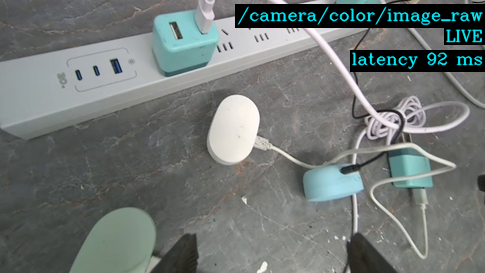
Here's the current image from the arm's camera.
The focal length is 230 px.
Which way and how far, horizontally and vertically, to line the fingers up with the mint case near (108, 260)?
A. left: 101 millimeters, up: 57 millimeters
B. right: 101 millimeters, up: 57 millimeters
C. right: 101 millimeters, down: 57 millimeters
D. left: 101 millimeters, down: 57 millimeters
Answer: D
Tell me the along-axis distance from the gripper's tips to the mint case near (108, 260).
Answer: 27 millimeters
